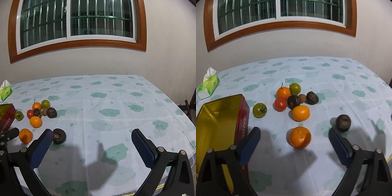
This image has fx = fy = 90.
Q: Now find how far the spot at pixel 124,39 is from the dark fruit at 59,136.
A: 38.9 inches
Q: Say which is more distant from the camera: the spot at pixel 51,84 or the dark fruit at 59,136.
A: the spot at pixel 51,84
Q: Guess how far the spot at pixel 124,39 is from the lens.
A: 31.5 inches
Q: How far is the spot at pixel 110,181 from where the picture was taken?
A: 4.9 inches
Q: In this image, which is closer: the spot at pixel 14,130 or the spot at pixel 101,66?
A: the spot at pixel 14,130
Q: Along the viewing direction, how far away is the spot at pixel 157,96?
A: 16.4 inches
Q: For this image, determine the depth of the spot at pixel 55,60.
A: 30.7 inches
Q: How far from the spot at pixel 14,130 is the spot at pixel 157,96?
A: 22.3 inches
